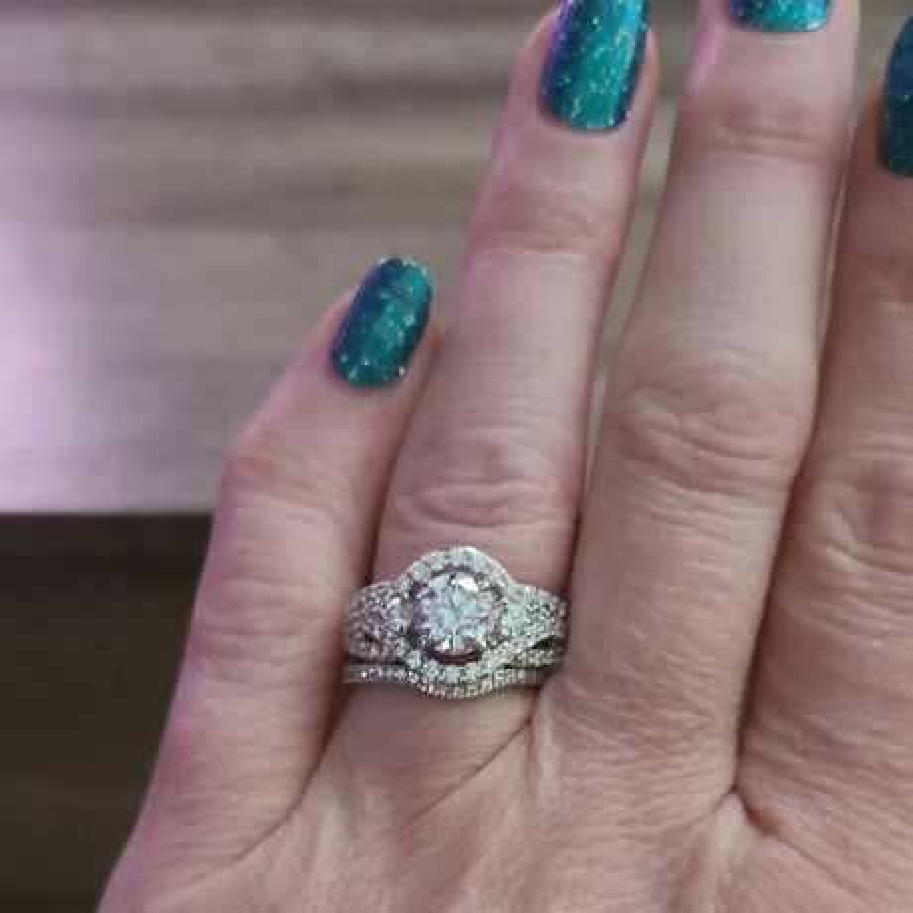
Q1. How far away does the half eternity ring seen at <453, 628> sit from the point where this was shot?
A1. Somewhere near 6.3 in.

